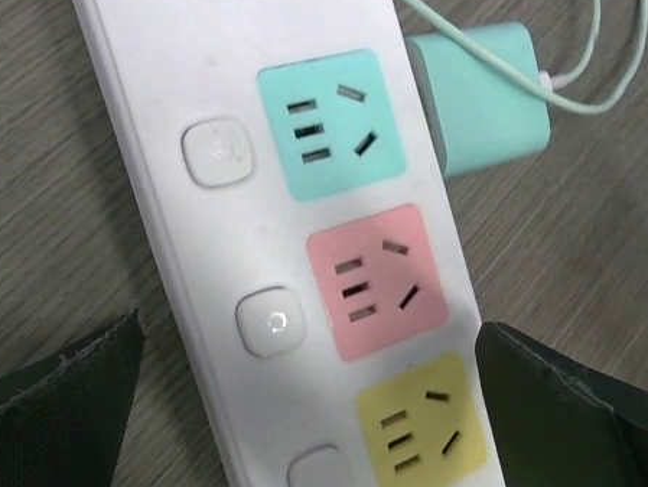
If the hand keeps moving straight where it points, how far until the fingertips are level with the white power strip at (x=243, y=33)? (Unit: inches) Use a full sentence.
The white power strip at (x=243, y=33) lies ahead of the gripper tips, along the gripper axis, by 1.9 inches.
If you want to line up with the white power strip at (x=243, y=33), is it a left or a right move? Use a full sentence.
Measured against the claw, the white power strip at (x=243, y=33) lies left.
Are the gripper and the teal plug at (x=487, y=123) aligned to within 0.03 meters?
no
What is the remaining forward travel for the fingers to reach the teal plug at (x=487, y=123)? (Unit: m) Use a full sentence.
The teal plug at (x=487, y=123) lies ahead of the gripper tips, along the gripper axis, by 0.053 meters.
